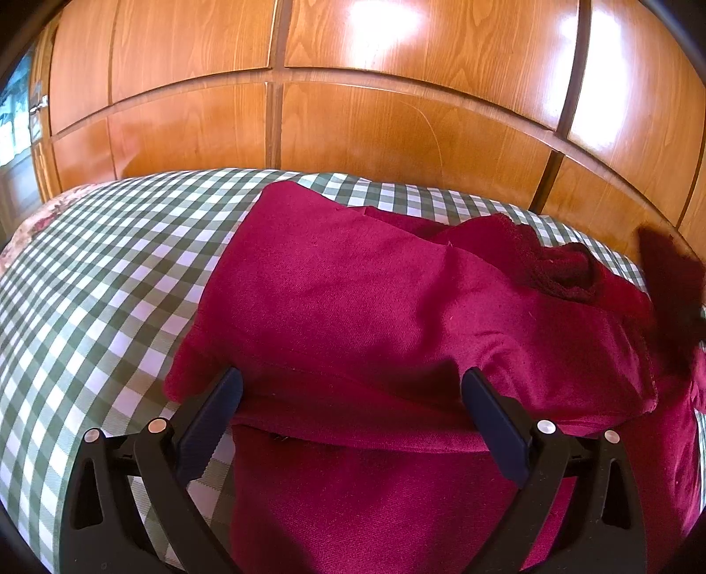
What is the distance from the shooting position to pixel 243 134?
0.307 metres

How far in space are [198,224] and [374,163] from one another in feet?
0.758

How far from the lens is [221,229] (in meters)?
0.197

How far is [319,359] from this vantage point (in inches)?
4.41

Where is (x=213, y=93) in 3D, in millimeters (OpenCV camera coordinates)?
(-195, -281, 263)

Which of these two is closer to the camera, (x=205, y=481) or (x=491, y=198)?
(x=205, y=481)

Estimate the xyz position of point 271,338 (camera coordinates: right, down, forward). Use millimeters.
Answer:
(-35, 19, 113)

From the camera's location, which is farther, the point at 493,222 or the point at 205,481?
the point at 493,222

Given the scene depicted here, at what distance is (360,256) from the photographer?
5.55 inches

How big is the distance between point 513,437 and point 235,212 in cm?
24.5

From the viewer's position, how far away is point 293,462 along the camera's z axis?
8.6cm

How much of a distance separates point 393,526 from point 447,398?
0.197 ft

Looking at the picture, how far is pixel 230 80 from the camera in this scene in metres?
0.254

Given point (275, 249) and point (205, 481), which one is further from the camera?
point (275, 249)

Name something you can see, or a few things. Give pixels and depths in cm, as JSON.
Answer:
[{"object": "dark red sweater", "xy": [353, 287], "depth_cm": 12.7}, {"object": "wooden wardrobe", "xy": [353, 124], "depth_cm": 29.3}]

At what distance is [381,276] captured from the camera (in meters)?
0.135

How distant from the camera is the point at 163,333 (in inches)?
4.90

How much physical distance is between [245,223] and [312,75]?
256 millimetres
